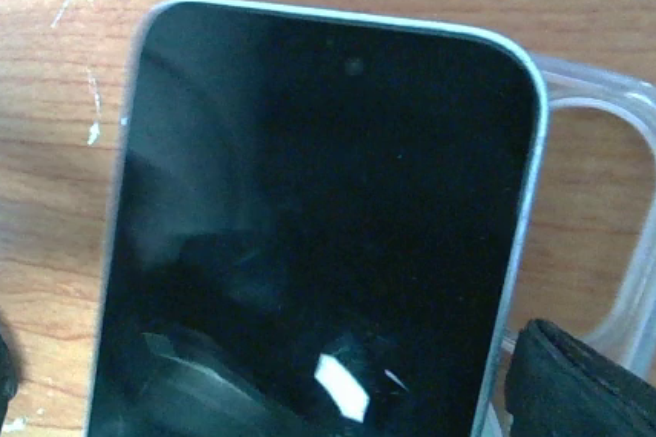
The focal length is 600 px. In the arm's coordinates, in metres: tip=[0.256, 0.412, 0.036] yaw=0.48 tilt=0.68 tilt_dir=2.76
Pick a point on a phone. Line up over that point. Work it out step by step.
Phone: at (325, 181)
Where the gripper would land: (292, 319)
Offset right in the image ~ 0.007 m
Offset up in the image ~ 0.024 m
Image right, in the arm's axes = (cos(yaw), sin(yaw)) = (cos(0.48), sin(0.48)) = (0.887, 0.462)
Image up, in the arm's axes = (-sin(yaw), cos(yaw)) = (-0.462, 0.887)
Move = offset right * image right + offset up * image up = 0.007 * (0.887, 0.462) + 0.024 * (-0.462, 0.887) = (-0.005, 0.025) m
Goal = tip + move = (0.256, 0.412) + (-0.005, 0.025) = (0.251, 0.437) m
Distance to move = sqrt((-0.005)**2 + 0.025**2) = 0.025 m
Already lined up (within 0.02 m)? 0.025 >= 0.02, so no
